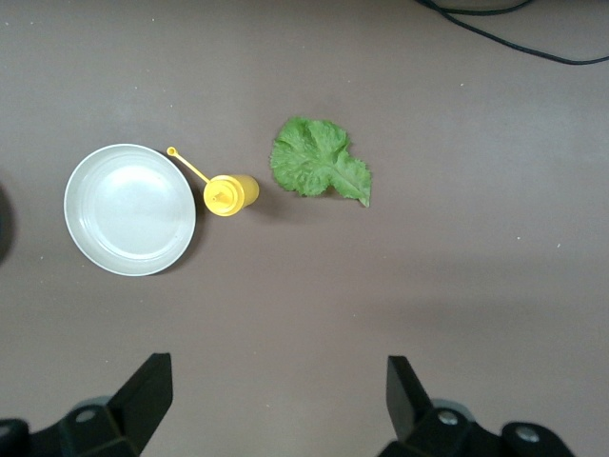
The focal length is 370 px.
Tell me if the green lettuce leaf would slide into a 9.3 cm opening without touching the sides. No
